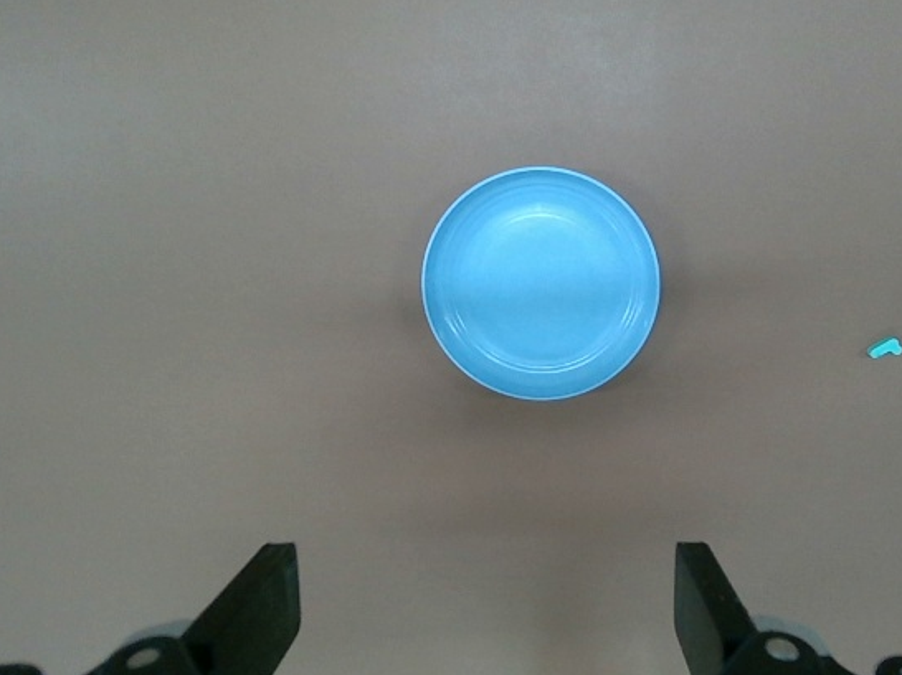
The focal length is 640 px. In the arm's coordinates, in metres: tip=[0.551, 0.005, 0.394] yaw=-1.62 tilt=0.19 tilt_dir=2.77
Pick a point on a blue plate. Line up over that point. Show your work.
Blue plate: at (541, 274)
Where the gripper would land: (543, 265)
Error right in the picture ≈ -0.003 m
Error up in the picture ≈ -0.008 m
Picture right, in the arm's axes = (cos(yaw), sin(yaw)) = (cos(-1.62), sin(-1.62)) = (-0.049, -0.999)
Picture up, in the arm's axes = (-sin(yaw), cos(yaw)) = (0.999, -0.049)
Move = error right × picture right + error up × picture up = -0.003 × (-0.049, -0.999) + (-0.008) × (0.999, -0.049) = (-0.008, 0.003) m
New position = tip + move = (0.551, 0.005) + (-0.008, 0.003) = (0.543, 0.008) m
Length of the move = √((-0.008)² + 0.003²) = 0.009 m
Already lined up (within 0.02 m)? 0.009 < 0.02, so yes
